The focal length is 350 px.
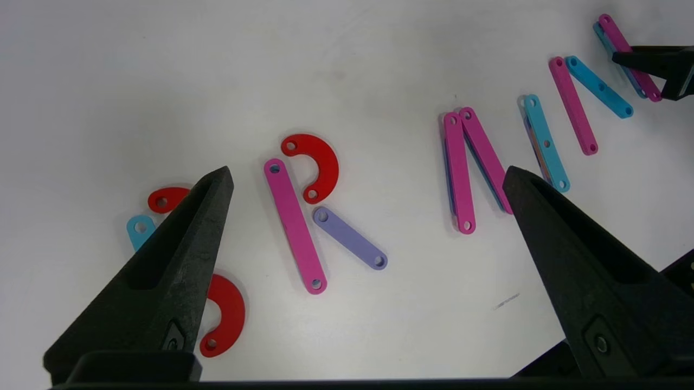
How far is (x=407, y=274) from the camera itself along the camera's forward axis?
13.98 inches

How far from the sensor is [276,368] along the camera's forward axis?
315mm

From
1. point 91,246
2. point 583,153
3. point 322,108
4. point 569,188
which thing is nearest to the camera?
point 91,246

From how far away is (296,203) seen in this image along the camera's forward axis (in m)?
0.325

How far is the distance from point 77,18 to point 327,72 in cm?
22.6

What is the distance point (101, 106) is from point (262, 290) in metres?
0.214

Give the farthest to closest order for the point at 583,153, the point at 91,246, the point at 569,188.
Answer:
the point at 583,153, the point at 569,188, the point at 91,246

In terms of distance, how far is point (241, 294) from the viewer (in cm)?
31.4

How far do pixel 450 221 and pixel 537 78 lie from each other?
21.3cm

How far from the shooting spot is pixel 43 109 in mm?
290

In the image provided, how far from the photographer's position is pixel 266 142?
0.333 meters

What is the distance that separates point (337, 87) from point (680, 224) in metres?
0.482

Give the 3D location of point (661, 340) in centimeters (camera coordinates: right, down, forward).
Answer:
(6.1, 2.8, 6.6)

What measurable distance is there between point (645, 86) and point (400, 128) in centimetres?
35.2

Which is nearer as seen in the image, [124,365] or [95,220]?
[124,365]

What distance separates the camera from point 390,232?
355mm

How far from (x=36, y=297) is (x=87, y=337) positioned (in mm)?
291

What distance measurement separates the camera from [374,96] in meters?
0.365

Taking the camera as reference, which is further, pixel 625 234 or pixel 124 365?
pixel 625 234

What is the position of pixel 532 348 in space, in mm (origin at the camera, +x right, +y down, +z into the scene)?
(209, 173, 382)

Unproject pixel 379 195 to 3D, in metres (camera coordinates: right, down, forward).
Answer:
(0.037, 0.004, 0.355)

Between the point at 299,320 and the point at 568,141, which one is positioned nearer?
the point at 299,320

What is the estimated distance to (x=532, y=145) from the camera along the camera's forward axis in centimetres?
40.7
